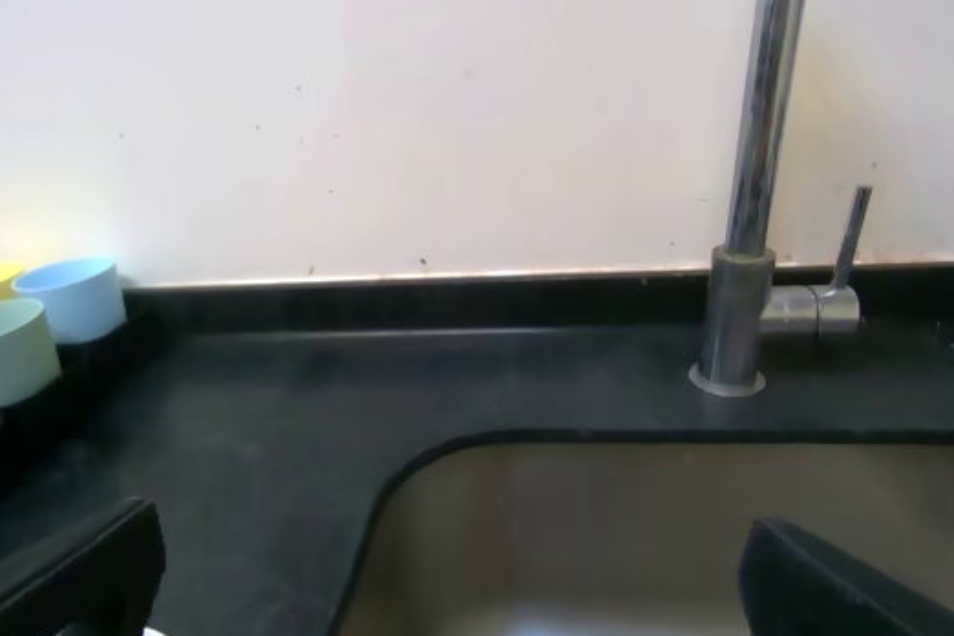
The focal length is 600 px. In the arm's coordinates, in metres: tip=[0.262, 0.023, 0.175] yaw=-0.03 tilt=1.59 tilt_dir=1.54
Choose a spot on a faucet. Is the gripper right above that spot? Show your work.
Faucet: at (753, 201)
Spot straight below the gripper: below the image
Gap right in the image ~ 0.164 m
Gap up in the image ~ 0.274 m
Image right, in the arm's axes = (cos(yaw), sin(yaw)) = (cos(-0.03), sin(-0.03)) = (1.000, -0.030)
Image up, in the arm's axes = (-sin(yaw), cos(yaw)) = (0.030, 1.000)
Move = gap right * image right + gap up * image up = 0.164 * (1.000, -0.030) + 0.274 * (0.030, 1.000) = (0.172, 0.269) m
New position = tip + move = (0.262, 0.023) + (0.172, 0.269) = (0.434, 0.292) m
Distance to move = sqrt(0.172**2 + 0.269**2) = 0.319 m
Lined up (within 0.02 m)? 0.319 >= 0.02, so no
